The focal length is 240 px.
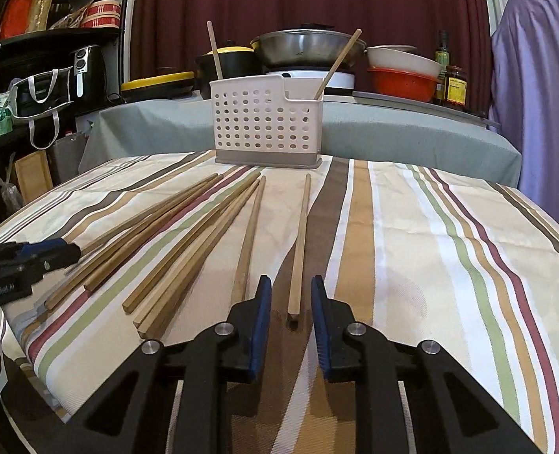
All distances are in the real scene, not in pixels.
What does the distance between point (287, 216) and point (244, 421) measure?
0.596 feet

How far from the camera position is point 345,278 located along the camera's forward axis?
15.4cm

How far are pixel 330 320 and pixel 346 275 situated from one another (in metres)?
0.081

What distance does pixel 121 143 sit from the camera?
693 mm

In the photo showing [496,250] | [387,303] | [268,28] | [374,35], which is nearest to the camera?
[387,303]

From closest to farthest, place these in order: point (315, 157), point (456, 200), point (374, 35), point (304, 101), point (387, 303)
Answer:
point (387, 303) → point (456, 200) → point (304, 101) → point (315, 157) → point (374, 35)

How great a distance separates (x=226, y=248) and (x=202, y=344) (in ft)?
0.405

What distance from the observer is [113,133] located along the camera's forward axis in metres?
0.685

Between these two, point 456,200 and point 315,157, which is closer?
point 456,200

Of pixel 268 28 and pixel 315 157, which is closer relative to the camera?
pixel 315 157

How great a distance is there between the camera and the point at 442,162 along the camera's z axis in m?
0.427

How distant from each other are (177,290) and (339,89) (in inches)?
23.75

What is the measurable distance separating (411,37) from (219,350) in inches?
45.55

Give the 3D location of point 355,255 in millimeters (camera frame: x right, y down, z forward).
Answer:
(56, 21, 174)

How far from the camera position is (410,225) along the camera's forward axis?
0.211m

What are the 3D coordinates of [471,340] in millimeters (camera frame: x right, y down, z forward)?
(110, 67, 96)

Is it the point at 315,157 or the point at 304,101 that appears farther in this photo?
the point at 315,157

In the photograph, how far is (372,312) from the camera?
0.127m

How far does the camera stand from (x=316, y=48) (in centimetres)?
45.9

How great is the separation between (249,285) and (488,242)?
0.754 feet

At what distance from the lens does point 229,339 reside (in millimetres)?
70

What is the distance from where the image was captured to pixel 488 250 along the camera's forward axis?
6.51 inches

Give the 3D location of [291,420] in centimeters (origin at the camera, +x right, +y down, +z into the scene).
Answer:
(0.4, 8.1, 7.8)
